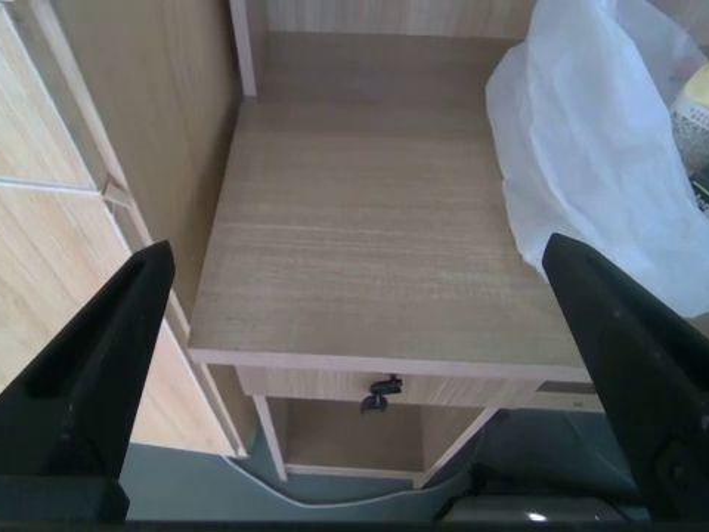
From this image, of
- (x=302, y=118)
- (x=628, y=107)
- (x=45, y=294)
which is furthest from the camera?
(x=302, y=118)

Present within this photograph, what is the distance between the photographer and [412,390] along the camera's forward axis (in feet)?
1.60

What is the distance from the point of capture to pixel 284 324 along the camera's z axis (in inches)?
15.81

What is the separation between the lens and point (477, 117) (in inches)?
22.87

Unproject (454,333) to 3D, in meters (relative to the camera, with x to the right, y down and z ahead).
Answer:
(0.081, 0.056, 0.410)

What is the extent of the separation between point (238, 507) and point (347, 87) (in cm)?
82.1

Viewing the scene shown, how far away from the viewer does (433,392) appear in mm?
496

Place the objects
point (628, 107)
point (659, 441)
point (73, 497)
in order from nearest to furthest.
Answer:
point (73, 497) < point (659, 441) < point (628, 107)

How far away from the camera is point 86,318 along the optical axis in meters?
0.09

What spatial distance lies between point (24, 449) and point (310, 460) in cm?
90.5

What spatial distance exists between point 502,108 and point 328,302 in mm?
273

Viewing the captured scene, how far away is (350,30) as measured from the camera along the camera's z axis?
659 mm

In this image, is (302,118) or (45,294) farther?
(302,118)

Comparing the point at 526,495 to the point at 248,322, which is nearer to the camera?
the point at 248,322

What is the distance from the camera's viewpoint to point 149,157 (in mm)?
379

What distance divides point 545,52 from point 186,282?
401 mm

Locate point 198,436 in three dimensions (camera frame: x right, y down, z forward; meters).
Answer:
(-0.279, 0.308, 0.850)

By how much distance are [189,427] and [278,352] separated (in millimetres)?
519

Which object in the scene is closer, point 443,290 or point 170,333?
point 443,290

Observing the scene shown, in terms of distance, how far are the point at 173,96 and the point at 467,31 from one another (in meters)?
0.43

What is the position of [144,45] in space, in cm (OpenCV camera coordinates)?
(-15.4, -16.1, 34.7)

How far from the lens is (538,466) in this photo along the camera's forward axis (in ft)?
3.46

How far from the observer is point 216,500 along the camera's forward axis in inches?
37.85
